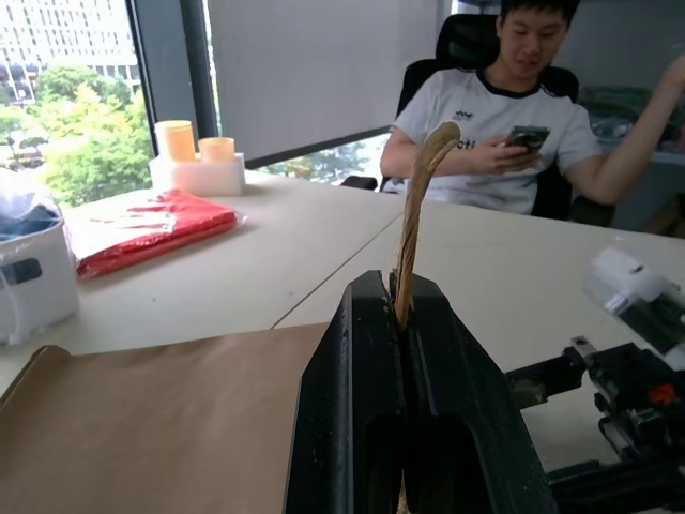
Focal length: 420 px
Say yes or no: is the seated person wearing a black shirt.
No, it's mostly white

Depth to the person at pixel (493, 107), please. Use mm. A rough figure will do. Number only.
1031

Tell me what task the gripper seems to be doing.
Holding a paper bag's handle

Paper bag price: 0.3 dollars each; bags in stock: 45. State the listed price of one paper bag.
One paper bag costs 0.3 dollars.

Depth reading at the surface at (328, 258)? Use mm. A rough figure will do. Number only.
500

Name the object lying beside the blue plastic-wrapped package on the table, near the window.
The package is red, not blue; a white container is near it

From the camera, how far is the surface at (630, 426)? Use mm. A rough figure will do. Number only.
181

